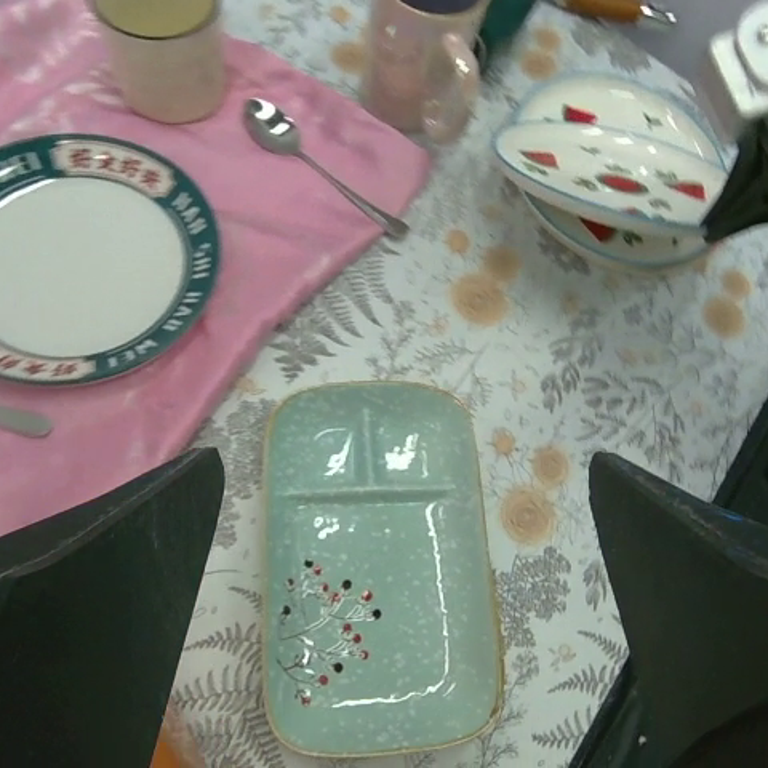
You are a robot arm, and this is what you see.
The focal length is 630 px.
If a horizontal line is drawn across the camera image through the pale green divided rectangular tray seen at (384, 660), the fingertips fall above it.
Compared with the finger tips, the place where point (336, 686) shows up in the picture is lower.
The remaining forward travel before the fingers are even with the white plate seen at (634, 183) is 36.8 cm.
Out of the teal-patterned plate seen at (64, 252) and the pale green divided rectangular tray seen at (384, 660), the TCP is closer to the pale green divided rectangular tray.
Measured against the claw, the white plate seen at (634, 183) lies right.
